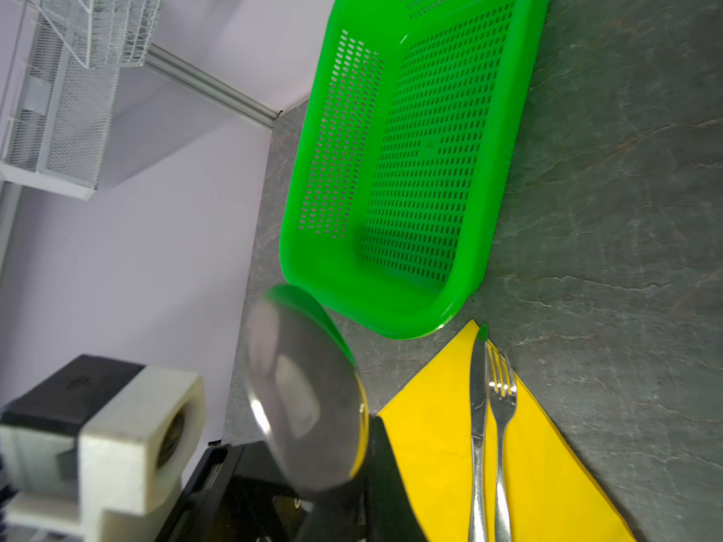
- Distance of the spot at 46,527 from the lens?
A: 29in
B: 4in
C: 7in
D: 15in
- B
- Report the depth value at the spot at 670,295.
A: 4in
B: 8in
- B
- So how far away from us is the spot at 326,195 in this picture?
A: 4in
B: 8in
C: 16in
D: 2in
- C
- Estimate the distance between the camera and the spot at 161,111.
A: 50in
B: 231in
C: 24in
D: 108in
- C
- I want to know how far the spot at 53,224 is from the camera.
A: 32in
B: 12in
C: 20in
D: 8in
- C
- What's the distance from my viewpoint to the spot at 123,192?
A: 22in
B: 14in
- A
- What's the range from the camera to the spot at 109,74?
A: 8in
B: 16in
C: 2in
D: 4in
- B
